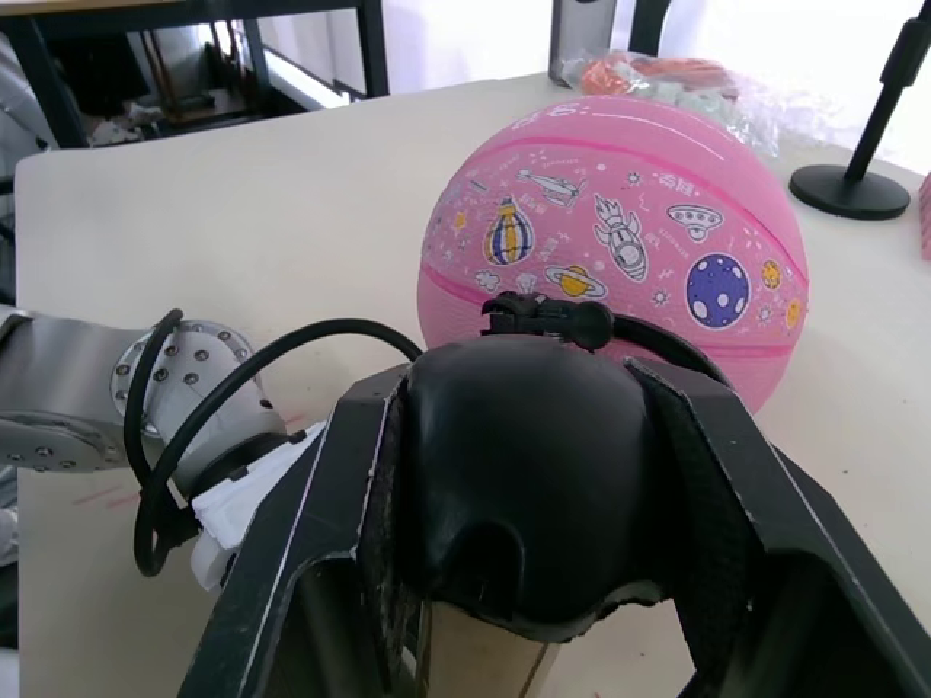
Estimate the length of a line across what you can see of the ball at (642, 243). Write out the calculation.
True size ≈ 15.9 cm
Edges: (438, 203), (808, 277)
Size in the image = √((808 - 438)² + (277 - 203)²) = 377 px
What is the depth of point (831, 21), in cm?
72.6
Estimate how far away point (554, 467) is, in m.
0.065
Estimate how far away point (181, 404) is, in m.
0.225
